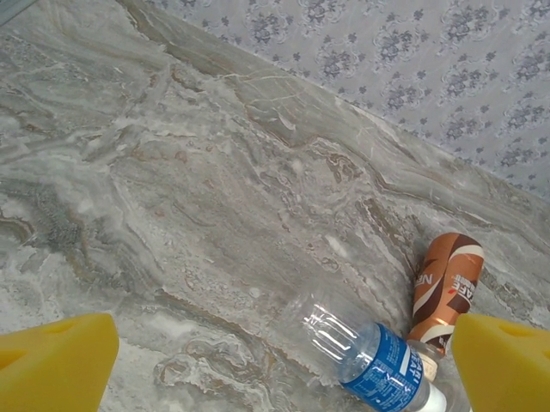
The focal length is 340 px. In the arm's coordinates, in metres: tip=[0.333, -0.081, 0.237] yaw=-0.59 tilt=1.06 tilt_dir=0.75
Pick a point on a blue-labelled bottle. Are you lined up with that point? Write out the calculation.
Blue-labelled bottle: pixel (357, 352)
Where the gripper would land if lowered vertically: (180, 388)
Error right in the picture ≈ 0.129 m
Error up in the picture ≈ 0.026 m
Picture right, in the arm's axes = (cos(yaw), sin(yaw)) = (cos(-0.59), sin(-0.59)) = (0.831, -0.556)
Picture up, in the arm's axes = (-sin(yaw), cos(yaw)) = (0.556, 0.831)
Move = error right × picture right + error up × picture up = 0.129 × (0.831, -0.556) + 0.026 × (0.556, 0.831) = (0.122, -0.050) m
Target = tip + move = (0.333, -0.081) + (0.122, -0.050) = (0.455, -0.131) m
Distance to move = √(0.122² + (-0.050)²) = 0.132 m
Lined up (within 0.02 m)? 0.132 ≥ 0.02, so no
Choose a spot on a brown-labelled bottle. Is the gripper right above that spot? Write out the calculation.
Brown-labelled bottle: pixel (445, 282)
Where the gripper would land if lowered vertically: (180, 388)
Error right in the picture ≈ 0.249 m
Error up in the picture ≈ 0.103 m
Picture right, in the arm's axes = (cos(yaw), sin(yaw)) = (cos(-0.59), sin(-0.59)) = (0.831, -0.556)
Picture up, in the arm's axes = (-sin(yaw), cos(yaw)) = (0.556, 0.831)
Move = error right × picture right + error up × picture up = 0.249 × (0.831, -0.556) + 0.103 × (0.556, 0.831) = (0.264, -0.053) m
Target = tip + move = (0.333, -0.081) + (0.264, -0.053) = (0.597, -0.134) m
Distance to move = √(0.264² + (-0.053)²) = 0.269 m
Lined up (within 0.02 m)? 0.269 ≥ 0.02, so no
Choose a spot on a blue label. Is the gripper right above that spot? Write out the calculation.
Blue label: pixel (388, 384)
Where the gripper would land if lowered vertically: (180, 388)
Error right in the picture ≈ 0.156 m
Error up in the picture ≈ 0.004 m
Picture right, in the arm's axes = (cos(yaw), sin(yaw)) = (cos(-0.59), sin(-0.59)) = (0.831, -0.556)
Picture up, in the arm's axes = (-sin(yaw), cos(yaw)) = (0.556, 0.831)
Move = error right × picture right + error up × picture up = 0.156 × (0.831, -0.556) + 0.004 × (0.556, 0.831) = (0.132, -0.083) m
Target = tip + move = (0.333, -0.081) + (0.132, -0.083) = (0.465, -0.164) m
Distance to move = √(0.132² + (-0.083)²) = 0.156 m
Lined up (within 0.02 m)? 0.156 ≥ 0.02, so no
